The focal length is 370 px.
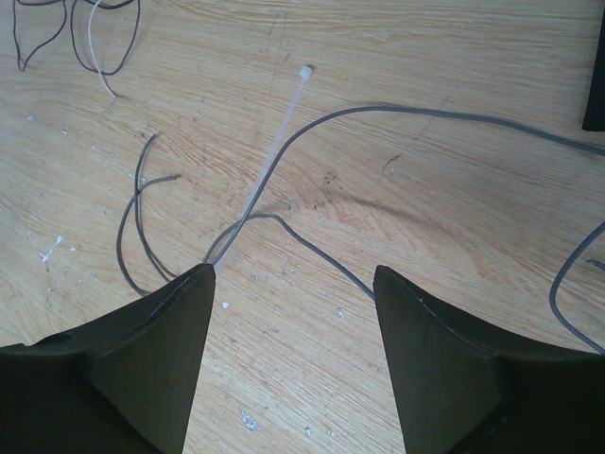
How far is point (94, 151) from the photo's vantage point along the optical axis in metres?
0.362

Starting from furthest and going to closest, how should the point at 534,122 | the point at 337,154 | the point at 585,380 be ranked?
the point at 337,154 > the point at 534,122 > the point at 585,380

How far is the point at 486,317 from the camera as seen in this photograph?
210 millimetres

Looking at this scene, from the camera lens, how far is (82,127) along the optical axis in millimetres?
373

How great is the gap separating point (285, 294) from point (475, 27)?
0.689 ft

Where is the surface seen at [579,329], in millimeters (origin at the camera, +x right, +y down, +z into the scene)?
(143, 52, 191)

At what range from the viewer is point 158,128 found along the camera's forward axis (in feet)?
1.081

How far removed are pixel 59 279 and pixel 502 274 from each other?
1.291ft

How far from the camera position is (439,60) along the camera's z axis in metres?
0.233

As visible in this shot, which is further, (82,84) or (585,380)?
(82,84)

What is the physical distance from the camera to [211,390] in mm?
282

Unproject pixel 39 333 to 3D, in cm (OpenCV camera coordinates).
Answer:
(-27.1, 10.6, 37.5)

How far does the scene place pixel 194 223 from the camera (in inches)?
11.94

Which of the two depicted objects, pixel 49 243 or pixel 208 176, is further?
pixel 49 243

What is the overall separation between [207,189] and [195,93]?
0.283 ft

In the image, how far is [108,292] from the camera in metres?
0.338

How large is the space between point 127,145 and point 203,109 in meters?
0.091

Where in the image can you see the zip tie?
(291, 107)
